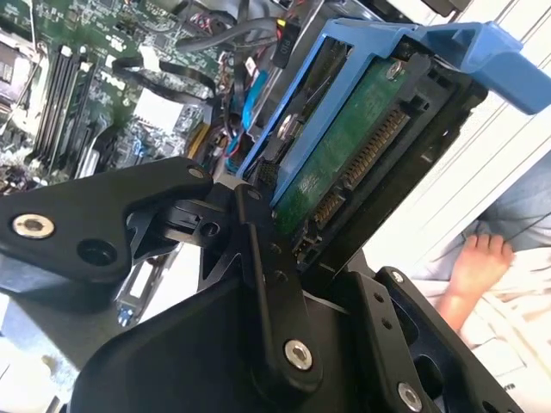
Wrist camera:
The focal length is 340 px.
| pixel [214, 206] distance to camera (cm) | 10.7 |
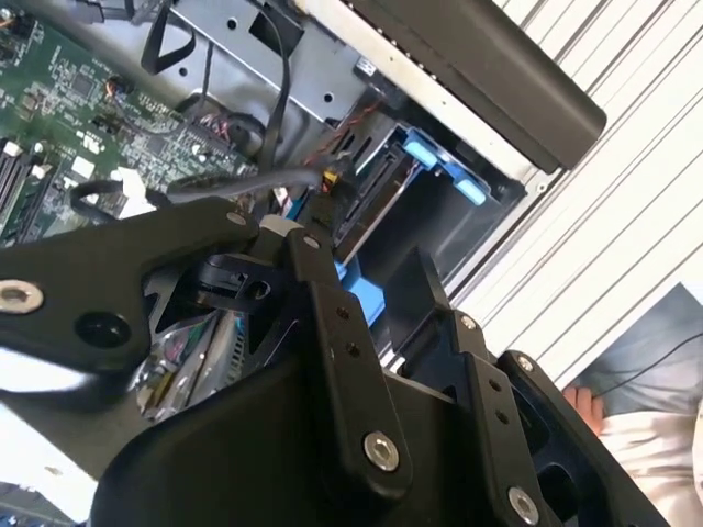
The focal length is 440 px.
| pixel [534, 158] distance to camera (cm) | 19.3 |
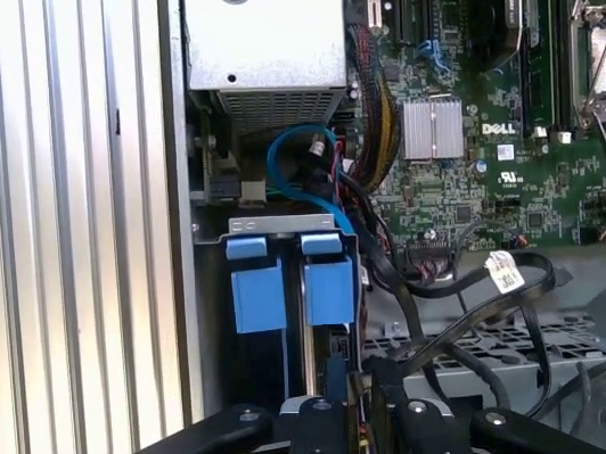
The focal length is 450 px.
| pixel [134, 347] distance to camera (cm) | 34.3 |
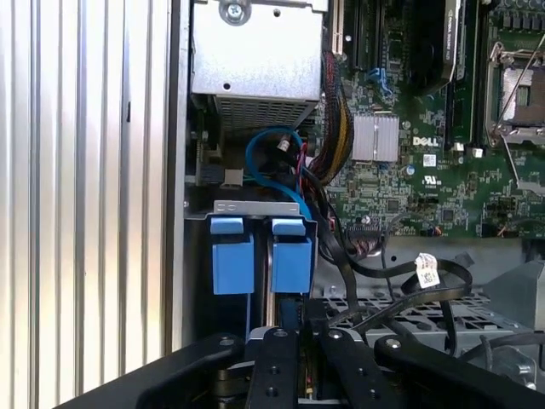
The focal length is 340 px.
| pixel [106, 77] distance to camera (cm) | 31.4 |
